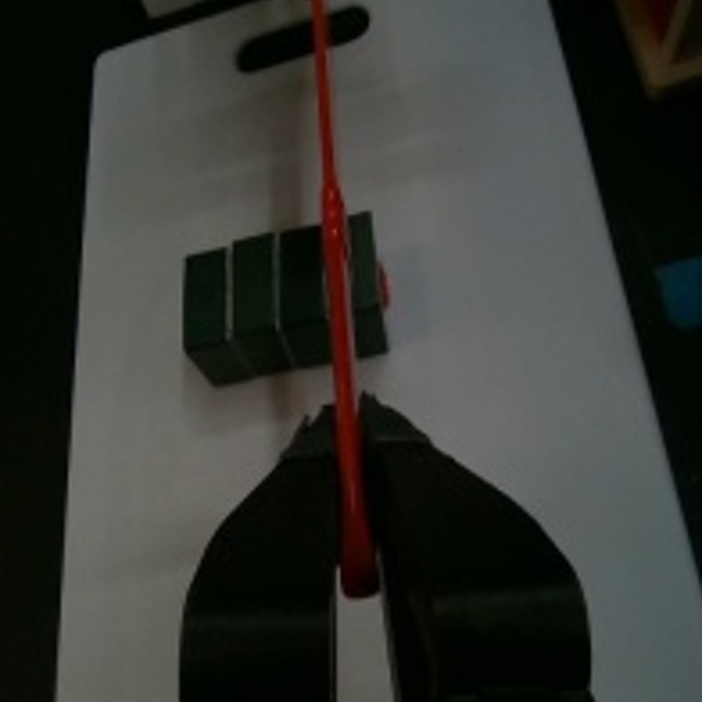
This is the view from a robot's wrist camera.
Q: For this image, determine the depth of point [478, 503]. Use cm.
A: Its depth is about 9.4 cm.
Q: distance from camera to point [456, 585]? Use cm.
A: 7.5 cm, roughly.
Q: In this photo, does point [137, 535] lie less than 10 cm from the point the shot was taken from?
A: no
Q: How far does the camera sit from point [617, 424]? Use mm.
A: I'd say 234 mm.
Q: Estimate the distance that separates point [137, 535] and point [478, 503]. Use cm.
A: That's roughly 20.0 cm.
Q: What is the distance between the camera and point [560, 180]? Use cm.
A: Close to 27.7 cm.
